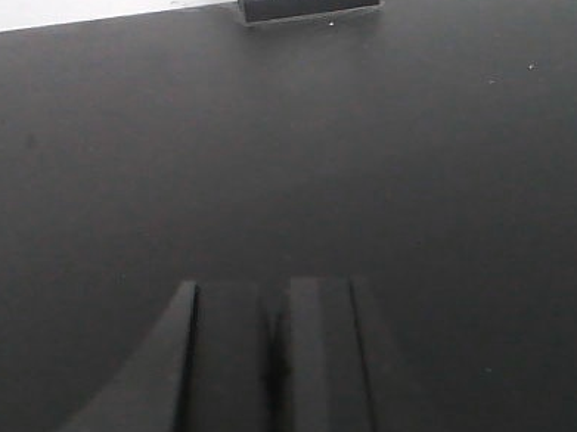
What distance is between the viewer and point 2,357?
0.365 metres

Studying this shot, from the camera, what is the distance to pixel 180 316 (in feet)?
0.354

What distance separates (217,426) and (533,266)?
0.331m

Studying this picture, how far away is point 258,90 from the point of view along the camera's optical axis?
2.002 feet

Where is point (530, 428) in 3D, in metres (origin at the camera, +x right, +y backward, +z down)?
(0.097, -0.305, 0.085)

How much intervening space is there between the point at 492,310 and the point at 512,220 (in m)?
0.080

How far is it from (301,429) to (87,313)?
32.1 centimetres

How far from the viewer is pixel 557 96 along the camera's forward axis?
1.817 feet

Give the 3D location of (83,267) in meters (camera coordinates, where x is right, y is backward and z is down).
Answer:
(-0.118, -0.421, 0.029)

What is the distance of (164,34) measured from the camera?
753 millimetres

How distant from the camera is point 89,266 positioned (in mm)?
421

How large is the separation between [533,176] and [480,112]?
9.3 centimetres

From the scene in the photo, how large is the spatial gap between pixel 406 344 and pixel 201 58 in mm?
421

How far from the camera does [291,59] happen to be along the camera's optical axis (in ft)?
2.175

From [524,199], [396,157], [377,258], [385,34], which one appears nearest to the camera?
[377,258]

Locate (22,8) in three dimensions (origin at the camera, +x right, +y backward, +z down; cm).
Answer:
(-29.9, -79.6, -23.4)

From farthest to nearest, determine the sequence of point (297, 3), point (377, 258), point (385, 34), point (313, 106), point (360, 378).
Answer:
point (297, 3) > point (385, 34) > point (313, 106) > point (377, 258) > point (360, 378)

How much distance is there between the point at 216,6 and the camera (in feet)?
2.679

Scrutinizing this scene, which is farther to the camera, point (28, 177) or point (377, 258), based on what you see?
point (28, 177)

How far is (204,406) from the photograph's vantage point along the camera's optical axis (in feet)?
0.300

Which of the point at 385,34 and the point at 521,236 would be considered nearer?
the point at 521,236

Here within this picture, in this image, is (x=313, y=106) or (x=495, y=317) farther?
(x=313, y=106)

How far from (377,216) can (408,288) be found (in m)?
0.068
